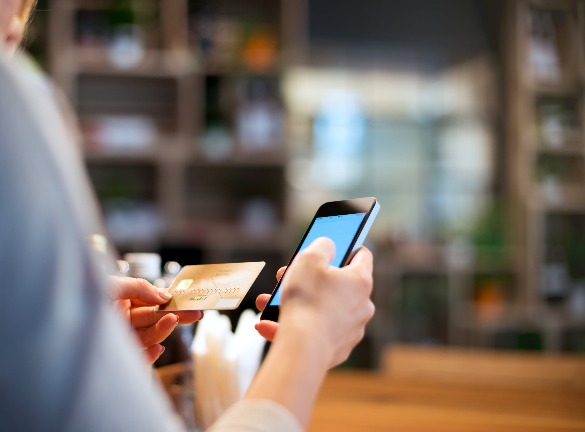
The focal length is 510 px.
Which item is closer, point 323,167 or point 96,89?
point 96,89

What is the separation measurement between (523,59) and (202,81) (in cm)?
208

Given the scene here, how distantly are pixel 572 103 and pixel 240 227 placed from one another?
236 cm

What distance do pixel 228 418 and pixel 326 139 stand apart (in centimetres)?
378

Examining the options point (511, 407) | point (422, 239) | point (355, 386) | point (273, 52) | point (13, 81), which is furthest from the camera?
point (422, 239)

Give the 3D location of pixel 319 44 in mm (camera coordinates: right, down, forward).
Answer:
(206, -1309, 3926)

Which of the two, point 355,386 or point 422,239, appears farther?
point 422,239

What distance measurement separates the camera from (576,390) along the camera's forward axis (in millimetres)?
1103

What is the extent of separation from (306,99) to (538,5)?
1.72 meters

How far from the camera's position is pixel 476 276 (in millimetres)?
3322

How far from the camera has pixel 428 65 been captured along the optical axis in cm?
409

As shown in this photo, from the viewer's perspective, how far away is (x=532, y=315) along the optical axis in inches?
126

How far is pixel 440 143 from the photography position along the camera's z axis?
4.07 meters

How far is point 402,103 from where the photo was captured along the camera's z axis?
4.14m

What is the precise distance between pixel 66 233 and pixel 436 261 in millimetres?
3226

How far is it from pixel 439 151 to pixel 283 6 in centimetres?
177

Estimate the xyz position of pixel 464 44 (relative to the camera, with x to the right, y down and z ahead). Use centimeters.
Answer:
(135, -135, 403)

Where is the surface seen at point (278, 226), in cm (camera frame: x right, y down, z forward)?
(-8, 6, 300)

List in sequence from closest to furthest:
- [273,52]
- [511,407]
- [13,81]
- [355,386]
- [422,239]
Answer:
1. [13,81]
2. [511,407]
3. [355,386]
4. [273,52]
5. [422,239]

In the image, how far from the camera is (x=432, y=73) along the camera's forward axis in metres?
4.09

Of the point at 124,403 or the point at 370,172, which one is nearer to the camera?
the point at 124,403

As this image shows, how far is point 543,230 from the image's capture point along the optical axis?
3.38 m

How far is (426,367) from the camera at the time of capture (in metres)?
1.37
